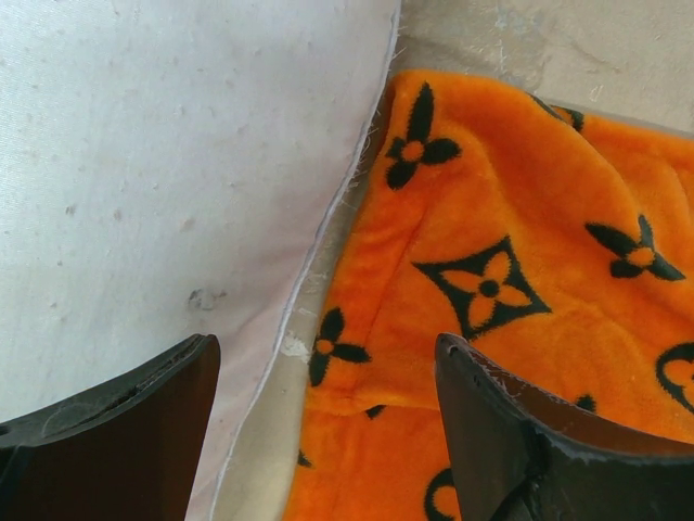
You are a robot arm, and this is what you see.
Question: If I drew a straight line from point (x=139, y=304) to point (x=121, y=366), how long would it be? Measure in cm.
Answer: 2.0 cm.

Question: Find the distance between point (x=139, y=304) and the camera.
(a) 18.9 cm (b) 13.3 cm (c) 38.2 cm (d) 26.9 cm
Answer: (b)

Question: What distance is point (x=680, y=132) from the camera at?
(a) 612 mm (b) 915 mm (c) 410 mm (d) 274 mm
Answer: (d)

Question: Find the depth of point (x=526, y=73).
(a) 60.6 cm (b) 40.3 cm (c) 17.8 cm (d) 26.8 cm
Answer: (d)

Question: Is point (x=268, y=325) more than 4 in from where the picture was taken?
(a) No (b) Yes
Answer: (b)

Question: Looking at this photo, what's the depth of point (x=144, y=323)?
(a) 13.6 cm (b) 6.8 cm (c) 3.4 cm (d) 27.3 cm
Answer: (a)

